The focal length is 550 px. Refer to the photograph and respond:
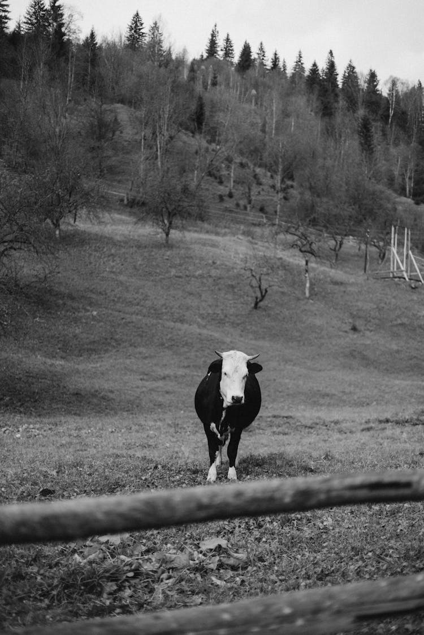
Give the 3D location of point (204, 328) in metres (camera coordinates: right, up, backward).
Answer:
(-0.57, -0.81, -41.78)

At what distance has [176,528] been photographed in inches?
266

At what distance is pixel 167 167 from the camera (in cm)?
6975

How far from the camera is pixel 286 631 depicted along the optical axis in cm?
278

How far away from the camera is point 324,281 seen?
185 ft

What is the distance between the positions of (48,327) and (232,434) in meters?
26.5

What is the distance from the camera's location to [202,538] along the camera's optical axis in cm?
657

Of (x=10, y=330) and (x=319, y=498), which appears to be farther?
(x=10, y=330)

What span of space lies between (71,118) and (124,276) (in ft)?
119

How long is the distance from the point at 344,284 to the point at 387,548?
52.2 m

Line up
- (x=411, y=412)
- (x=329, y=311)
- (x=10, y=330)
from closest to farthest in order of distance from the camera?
(x=411, y=412), (x=10, y=330), (x=329, y=311)

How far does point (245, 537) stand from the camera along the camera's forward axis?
6645mm

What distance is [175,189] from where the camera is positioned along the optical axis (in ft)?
183

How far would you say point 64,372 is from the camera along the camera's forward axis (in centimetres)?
2889

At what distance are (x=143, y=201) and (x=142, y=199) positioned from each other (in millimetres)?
3678

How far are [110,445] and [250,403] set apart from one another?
5.86 metres

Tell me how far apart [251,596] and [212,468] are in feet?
18.4

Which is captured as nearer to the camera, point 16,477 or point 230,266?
point 16,477

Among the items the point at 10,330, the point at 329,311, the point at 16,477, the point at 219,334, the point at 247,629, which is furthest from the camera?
the point at 329,311

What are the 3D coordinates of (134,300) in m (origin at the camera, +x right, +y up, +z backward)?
(-6.08, 1.38, -43.69)

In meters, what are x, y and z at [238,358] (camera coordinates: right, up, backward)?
(0.54, -0.83, -11.23)

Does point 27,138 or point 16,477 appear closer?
point 16,477

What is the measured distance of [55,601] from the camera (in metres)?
4.60
